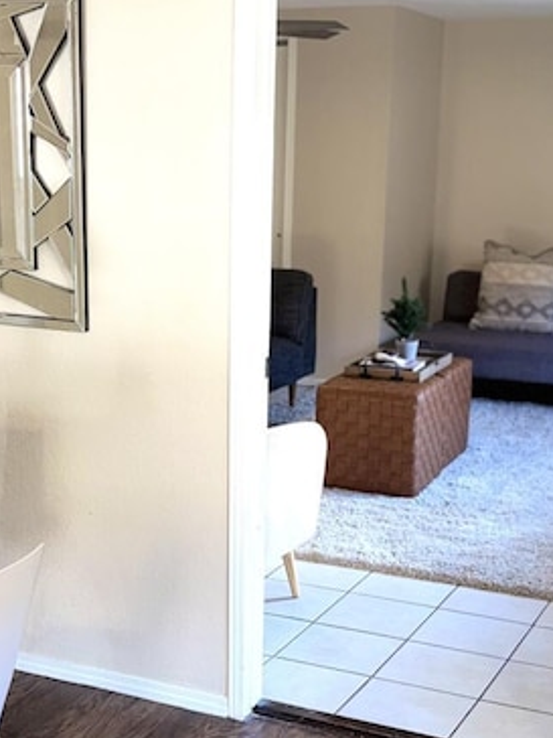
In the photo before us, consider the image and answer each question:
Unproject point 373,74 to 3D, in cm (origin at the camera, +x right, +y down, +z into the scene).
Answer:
(57, -174, 764)

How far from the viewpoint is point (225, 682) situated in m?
3.42

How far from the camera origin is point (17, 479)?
3596 mm

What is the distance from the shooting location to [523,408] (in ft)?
24.8

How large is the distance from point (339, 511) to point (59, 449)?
201 cm

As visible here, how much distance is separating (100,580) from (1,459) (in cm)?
46

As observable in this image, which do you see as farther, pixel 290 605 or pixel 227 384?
pixel 290 605

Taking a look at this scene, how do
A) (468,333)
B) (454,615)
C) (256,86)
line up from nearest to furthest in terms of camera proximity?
(256,86) < (454,615) < (468,333)

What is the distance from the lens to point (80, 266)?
11.1 ft

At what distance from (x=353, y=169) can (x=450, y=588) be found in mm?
3882

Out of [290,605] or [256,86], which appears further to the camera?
[290,605]

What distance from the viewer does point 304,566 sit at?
4627 millimetres

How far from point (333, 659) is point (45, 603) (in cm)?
87

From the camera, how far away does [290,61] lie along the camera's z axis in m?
7.75

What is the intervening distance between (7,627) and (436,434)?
3782 millimetres

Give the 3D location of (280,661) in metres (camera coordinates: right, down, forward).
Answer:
(0.01, 0.87, 3.77)

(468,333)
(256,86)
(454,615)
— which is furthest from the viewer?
(468,333)

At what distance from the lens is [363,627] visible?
13.3 feet

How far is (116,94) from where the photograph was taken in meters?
3.26

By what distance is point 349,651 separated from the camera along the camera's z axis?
152 inches

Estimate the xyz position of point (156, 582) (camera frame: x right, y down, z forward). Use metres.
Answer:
(-0.33, 0.59, 3.46)

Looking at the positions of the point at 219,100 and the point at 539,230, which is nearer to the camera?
the point at 219,100

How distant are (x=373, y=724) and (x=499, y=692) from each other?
43 centimetres
